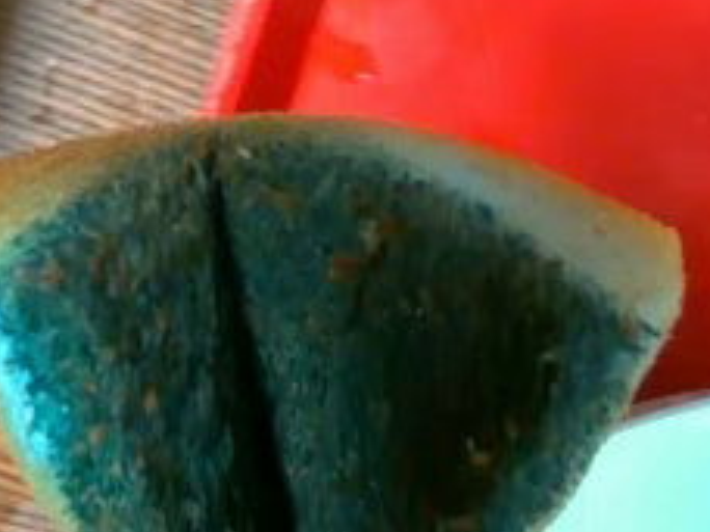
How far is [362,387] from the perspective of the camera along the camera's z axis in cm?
7.0

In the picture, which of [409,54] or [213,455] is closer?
[213,455]

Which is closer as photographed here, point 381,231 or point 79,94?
point 381,231

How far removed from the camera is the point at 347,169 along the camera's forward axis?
0.072 meters

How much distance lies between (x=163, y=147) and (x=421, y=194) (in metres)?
0.020

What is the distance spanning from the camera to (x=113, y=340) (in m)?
0.068

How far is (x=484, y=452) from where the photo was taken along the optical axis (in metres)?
0.069

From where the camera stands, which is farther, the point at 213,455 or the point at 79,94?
the point at 79,94

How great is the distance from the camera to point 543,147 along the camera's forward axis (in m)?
0.170

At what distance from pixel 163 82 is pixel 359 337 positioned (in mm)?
103

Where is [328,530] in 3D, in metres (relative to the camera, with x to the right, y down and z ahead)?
(-0.002, 0.018, 0.068)

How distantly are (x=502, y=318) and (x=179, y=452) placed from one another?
2.4 centimetres

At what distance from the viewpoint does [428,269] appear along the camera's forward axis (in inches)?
2.80

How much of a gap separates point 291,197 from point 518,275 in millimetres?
17

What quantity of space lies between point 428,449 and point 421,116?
0.342 feet

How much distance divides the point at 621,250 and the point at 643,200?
0.098 metres

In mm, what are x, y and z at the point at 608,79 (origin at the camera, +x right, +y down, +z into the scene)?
(42, -31, 169)

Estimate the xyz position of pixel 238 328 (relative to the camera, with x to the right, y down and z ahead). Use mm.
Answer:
(-8, 4, 71)

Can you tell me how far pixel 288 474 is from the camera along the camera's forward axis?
0.228 ft

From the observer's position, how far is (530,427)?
0.228 feet

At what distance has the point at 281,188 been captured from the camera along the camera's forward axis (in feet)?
0.233
